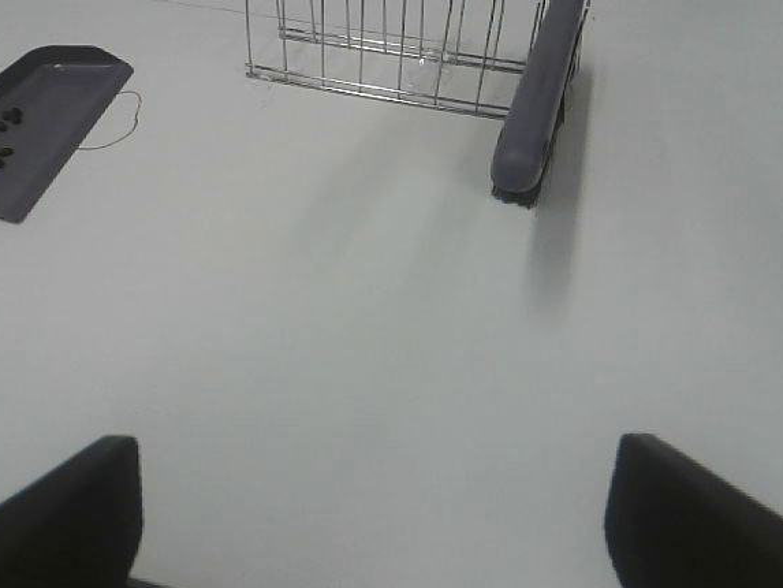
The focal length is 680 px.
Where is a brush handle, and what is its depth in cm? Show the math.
Position in the image: (532, 119)
Edge pixels: (518, 88), (561, 100)
Apparent size = √((561 − 518)² + (100 − 88)²) = 45 px
Real size ≈ 2.9 cm
Depth = focal length × real size / apparent size = 680 × 2.9 / 45 = 43.8 cm
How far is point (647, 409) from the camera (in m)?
0.424
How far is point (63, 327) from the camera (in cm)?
45.5
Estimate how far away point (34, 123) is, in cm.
59.7
